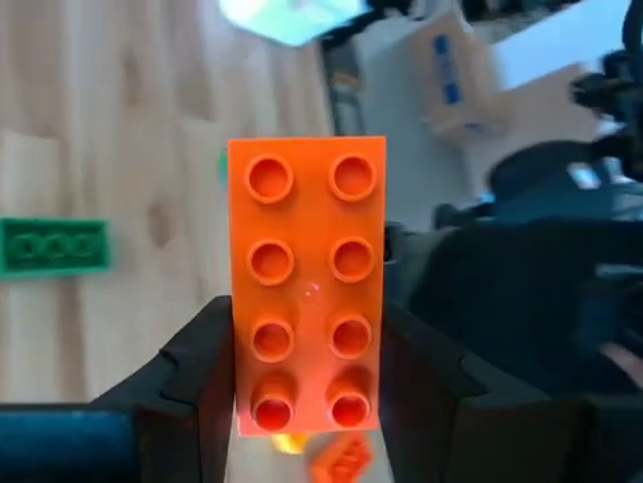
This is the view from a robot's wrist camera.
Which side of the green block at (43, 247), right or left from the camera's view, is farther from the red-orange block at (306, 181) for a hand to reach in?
left
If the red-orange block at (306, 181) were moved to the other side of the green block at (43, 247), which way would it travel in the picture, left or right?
left
